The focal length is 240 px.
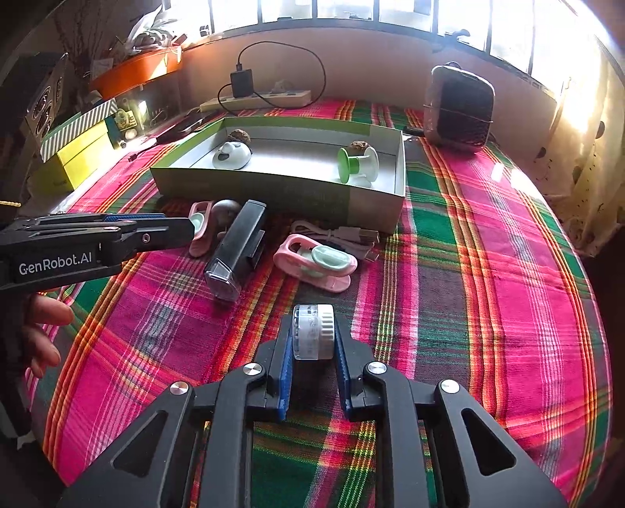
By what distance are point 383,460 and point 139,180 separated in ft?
1.218

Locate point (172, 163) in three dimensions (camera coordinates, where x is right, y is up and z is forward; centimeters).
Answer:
(-15.6, 11.1, 22.1)

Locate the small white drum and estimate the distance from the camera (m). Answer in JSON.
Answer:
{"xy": [313, 331], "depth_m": 0.103}

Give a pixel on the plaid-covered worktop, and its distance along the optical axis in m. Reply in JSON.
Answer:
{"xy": [488, 313], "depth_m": 0.128}

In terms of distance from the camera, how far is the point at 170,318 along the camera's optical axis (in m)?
0.132

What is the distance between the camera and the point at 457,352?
11.4 cm

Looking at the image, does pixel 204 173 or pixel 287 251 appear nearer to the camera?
pixel 287 251

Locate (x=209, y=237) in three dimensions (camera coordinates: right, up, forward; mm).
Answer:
(-74, 18, 166)

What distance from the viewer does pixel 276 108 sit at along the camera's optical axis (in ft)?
1.360

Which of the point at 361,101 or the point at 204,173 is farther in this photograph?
the point at 361,101

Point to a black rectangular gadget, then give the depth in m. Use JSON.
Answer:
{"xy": [238, 250], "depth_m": 0.134}

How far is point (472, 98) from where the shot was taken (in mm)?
224

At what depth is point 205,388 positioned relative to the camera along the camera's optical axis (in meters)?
0.071

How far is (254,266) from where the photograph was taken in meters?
0.148

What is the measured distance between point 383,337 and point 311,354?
4.5 centimetres

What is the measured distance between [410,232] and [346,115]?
324 millimetres

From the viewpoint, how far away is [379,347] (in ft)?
0.396

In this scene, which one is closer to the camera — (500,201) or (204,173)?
(204,173)

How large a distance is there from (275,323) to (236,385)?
0.209 feet

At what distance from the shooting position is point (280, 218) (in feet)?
0.615
